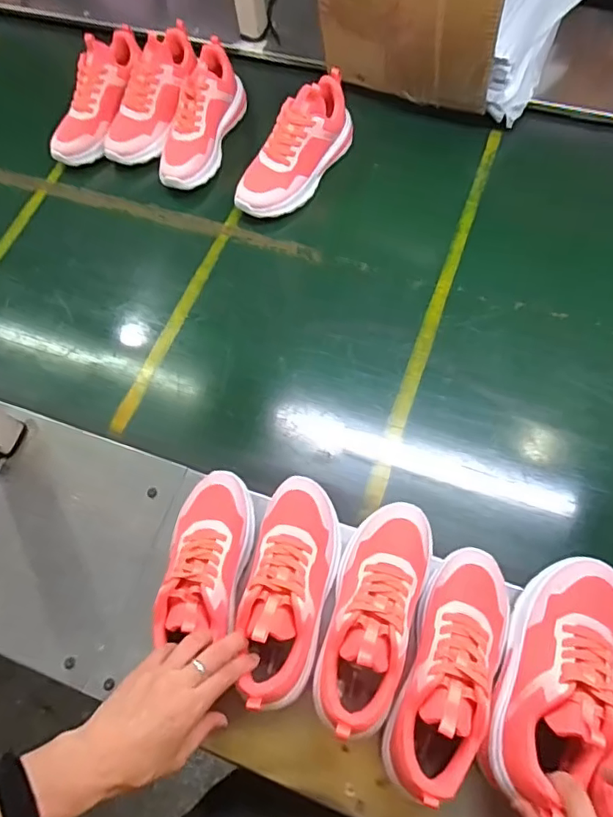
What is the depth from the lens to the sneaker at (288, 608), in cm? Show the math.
Opposite edges: (314, 481), (257, 711)
Real size across the line of sight ~ 24.8 cm
Apparent size = sqrt((314 - 257)**2 + (711 - 481)**2) = 237 px
Focal length ~ 540 px
Depth = focal length * real size / apparent size = 540 * 24.8 / 237 = 56.5 cm
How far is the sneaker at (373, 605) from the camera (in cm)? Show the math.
Opposite edges: (401, 502), (340, 738)
Real size across the line of sight ~ 24.6 cm
Apparent size = sqrt((401 - 340)**2 + (738 - 502)**2) = 244 px
Depth = focal length * real size / apparent size = 540 * 24.6 / 244 = 54.4 cm
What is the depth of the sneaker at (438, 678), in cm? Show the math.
Opposite edges: (487, 552), (415, 800)
Real size across the line of sight ~ 24.4 cm
Apparent size = sqrt((487 - 415)**2 + (800 - 552)**2) = 258 px
Depth = focal length * real size / apparent size = 540 * 24.4 / 258 = 51.1 cm
